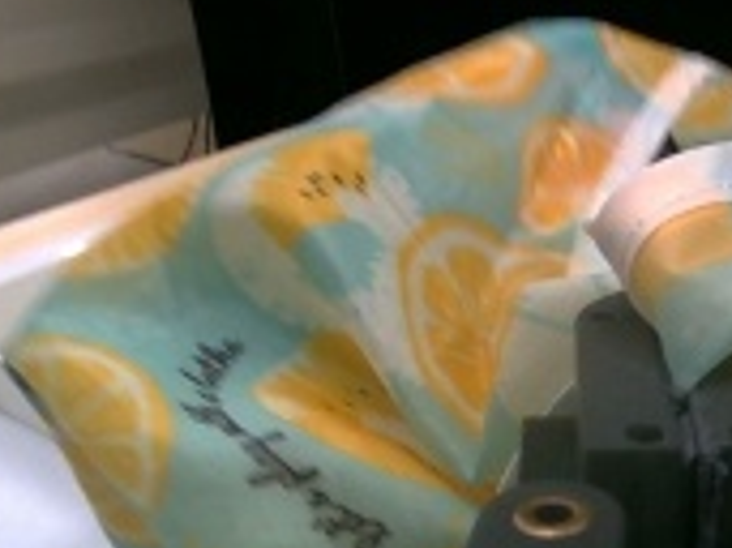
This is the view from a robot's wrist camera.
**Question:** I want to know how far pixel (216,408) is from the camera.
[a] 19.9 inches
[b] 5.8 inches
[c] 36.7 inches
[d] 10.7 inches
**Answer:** [b] 5.8 inches

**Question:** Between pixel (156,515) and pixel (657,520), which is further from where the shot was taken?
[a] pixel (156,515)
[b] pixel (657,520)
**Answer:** [a] pixel (156,515)

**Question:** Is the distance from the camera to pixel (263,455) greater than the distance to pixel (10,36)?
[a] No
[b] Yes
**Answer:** [a] No

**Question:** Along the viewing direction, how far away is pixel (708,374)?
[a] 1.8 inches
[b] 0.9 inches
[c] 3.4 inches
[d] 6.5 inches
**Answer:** [c] 3.4 inches

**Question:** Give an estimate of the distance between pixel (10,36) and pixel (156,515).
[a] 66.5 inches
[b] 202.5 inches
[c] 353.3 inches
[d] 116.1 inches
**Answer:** [a] 66.5 inches

